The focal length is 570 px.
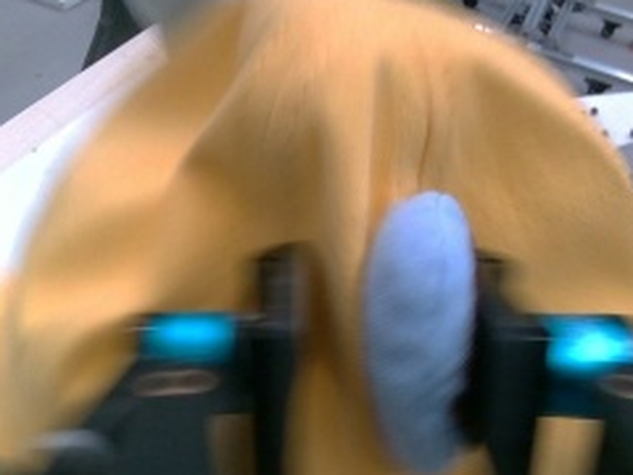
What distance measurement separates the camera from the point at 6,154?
21.10 inches

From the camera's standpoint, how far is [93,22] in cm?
195.2

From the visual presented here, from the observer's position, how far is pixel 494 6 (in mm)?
2451

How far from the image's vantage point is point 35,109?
59.0 cm

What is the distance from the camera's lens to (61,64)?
175.0cm

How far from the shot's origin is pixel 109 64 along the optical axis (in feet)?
2.17

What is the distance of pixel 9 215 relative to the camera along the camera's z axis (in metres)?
0.46

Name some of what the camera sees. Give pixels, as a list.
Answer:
- light-blue padded ear [418, 328]

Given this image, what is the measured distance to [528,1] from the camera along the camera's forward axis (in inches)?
96.75
